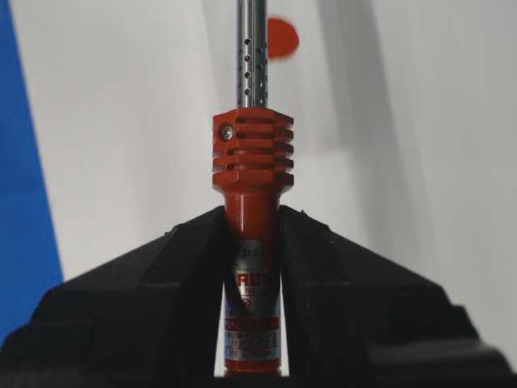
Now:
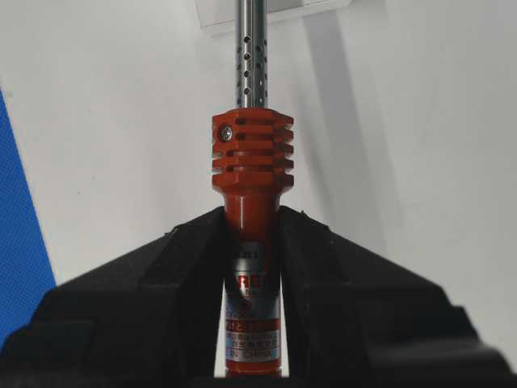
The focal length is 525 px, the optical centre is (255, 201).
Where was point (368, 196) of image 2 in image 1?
hidden
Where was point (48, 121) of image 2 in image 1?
[100, 221]
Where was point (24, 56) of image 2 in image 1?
[85, 164]
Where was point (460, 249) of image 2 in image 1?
hidden
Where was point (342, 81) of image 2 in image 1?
[360, 206]
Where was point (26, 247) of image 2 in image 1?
hidden
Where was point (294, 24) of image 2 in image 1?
[322, 155]
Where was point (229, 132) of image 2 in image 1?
moved
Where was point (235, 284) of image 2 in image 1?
moved
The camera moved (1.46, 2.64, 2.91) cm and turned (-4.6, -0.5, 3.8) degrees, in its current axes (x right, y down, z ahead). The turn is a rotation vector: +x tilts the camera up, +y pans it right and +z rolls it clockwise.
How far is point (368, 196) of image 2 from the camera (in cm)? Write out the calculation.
In image 1: hidden, so can't triangulate
Depth by eye ≈ 20.6 cm
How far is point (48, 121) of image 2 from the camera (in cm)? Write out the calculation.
In image 1: (100, 221)
Lens distortion: small
Without the rotation = (100, 221) rotated by (4.6, 0.5, -3.8) degrees = (105, 189)
Parallax in y = 189 − 121 = 68 px
Pixels from centre = 189 − 201 = -12 px
Depth = (focal length × move down − pixels from centre × move ahead) / parallax = (525 × 2.64 − (-12) × 2.91) / 68 = (1386 − (-34.92)) / 68 = 1420.92 / 68 = 20.9 cm
